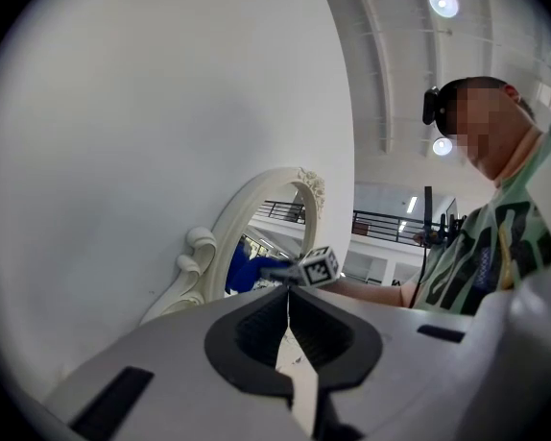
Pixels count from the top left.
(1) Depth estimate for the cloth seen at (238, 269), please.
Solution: Approximately 37.7 centimetres
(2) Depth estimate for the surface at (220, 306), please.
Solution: Approximately 7.6 centimetres
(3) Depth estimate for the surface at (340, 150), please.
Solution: Approximately 99.0 centimetres
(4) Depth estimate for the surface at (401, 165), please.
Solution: Approximately 376.6 centimetres
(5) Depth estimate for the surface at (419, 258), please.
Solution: Approximately 252.1 centimetres
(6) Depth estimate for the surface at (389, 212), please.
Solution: Approximately 464.2 centimetres
